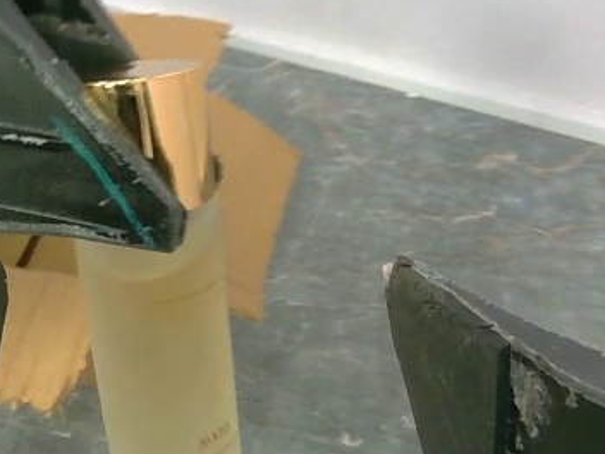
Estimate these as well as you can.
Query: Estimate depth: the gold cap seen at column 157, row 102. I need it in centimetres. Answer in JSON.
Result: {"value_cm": 16.7}
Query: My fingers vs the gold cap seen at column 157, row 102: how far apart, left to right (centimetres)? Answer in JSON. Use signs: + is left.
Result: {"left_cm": 0.9}
